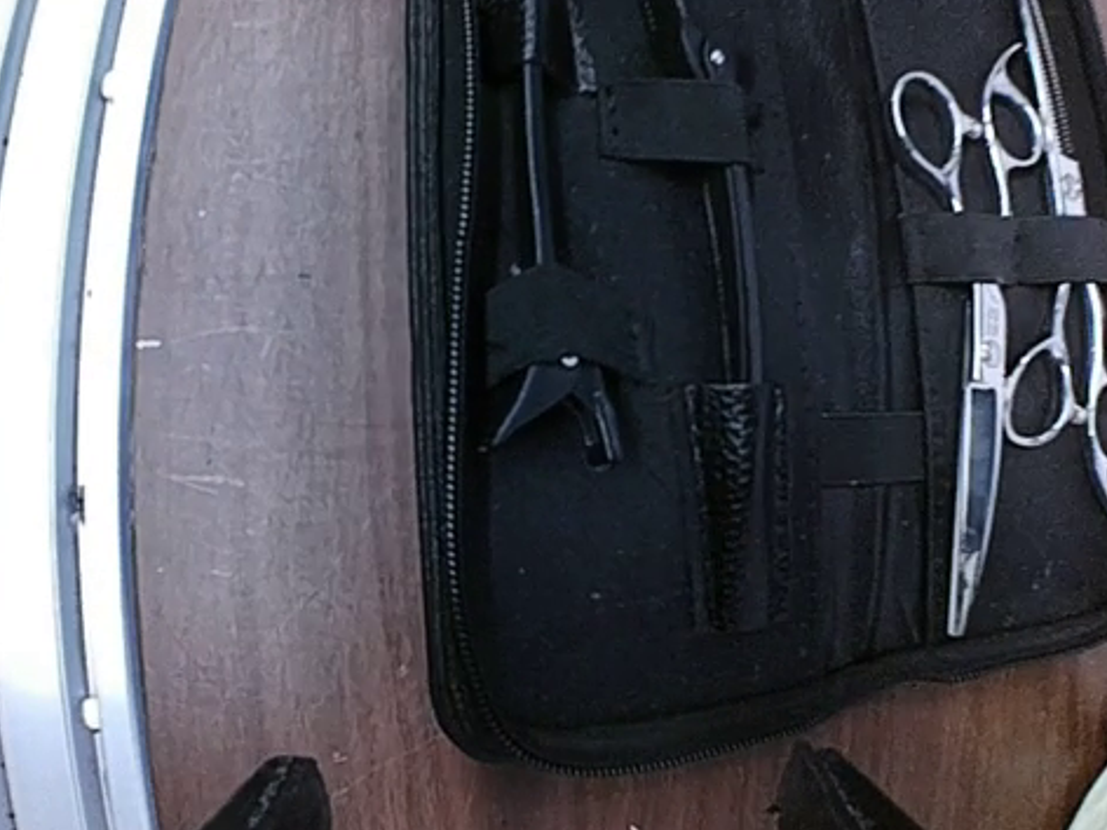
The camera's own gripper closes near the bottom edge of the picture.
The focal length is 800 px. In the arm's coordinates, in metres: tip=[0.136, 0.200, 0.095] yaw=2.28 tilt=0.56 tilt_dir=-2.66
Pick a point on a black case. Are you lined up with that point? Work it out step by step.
Black case: at (606, 638)
Spot straight below the gripper: (513, 693)
Error right in the picture ≈ 0.020 m
Error up in the picture ≈ 0.009 m
Picture right, in the arm's axes = (cos(yaw), sin(yaw)) = (cos(2.28), sin(2.28)) = (-0.651, 0.759)
Picture up, in the arm's axes = (-sin(yaw), cos(yaw)) = (-0.759, -0.651)
Move = error right * picture right + error up * picture up = 0.020 * (-0.651, 0.759) + 0.009 * (-0.759, -0.651) = (-0.020, 0.009) m
New position = tip + move = (0.136, 0.200) + (-0.020, 0.009) = (0.116, 0.209) m
Length of the move = sqrt((-0.020)^2 + 0.009^2) = 0.022 m
Lined up (within 0.02 m)? 0.022 >= 0.02, so no
